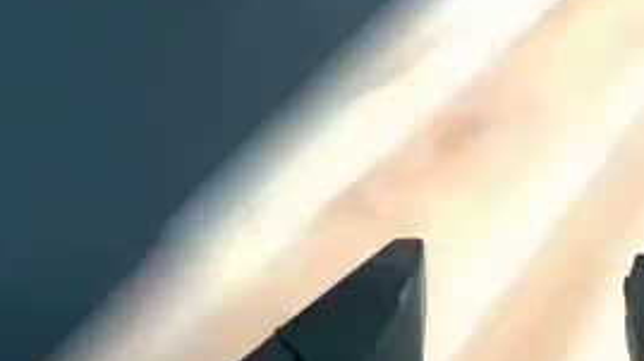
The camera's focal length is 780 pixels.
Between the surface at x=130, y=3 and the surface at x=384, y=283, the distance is 9 centimetres.
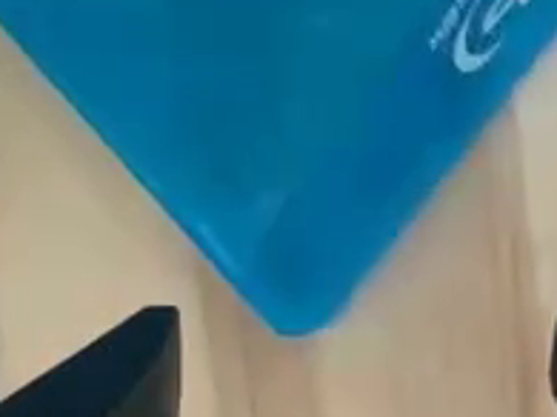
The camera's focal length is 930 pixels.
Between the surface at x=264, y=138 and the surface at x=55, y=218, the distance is 7 centimetres.
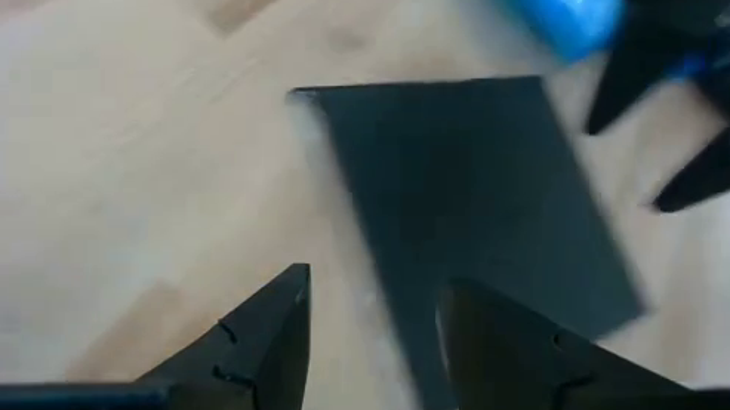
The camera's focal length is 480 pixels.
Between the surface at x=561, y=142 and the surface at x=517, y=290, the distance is 9 centimetres.
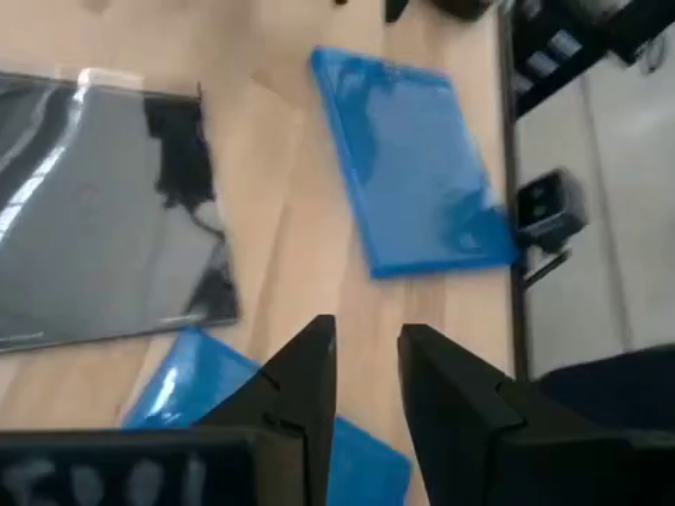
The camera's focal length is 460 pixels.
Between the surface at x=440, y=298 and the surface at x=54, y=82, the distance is 28 centimetres.
